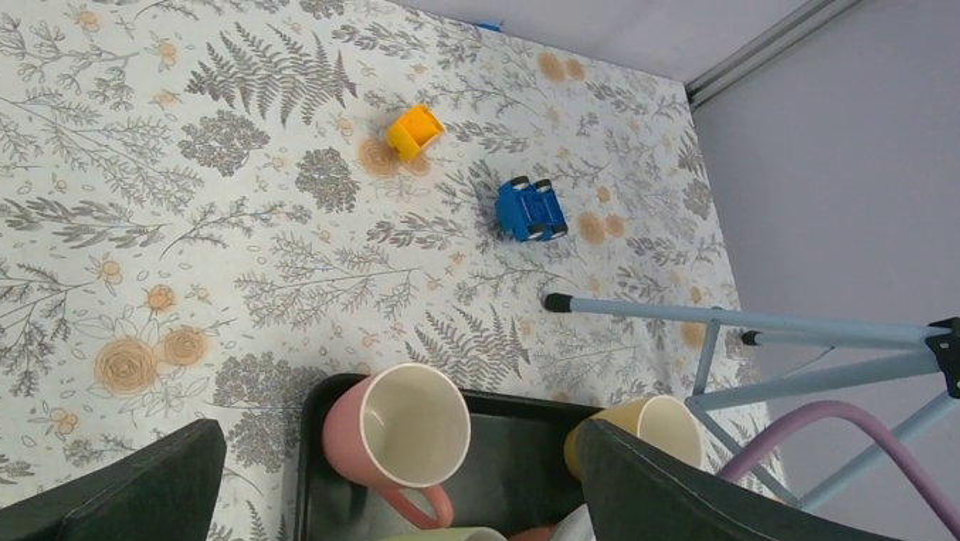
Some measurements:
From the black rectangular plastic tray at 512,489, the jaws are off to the left as seen in the photo.
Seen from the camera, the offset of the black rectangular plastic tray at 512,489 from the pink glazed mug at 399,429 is 10.0 centimeters to the right, 6.4 centimeters down and 8.1 centimeters forward.
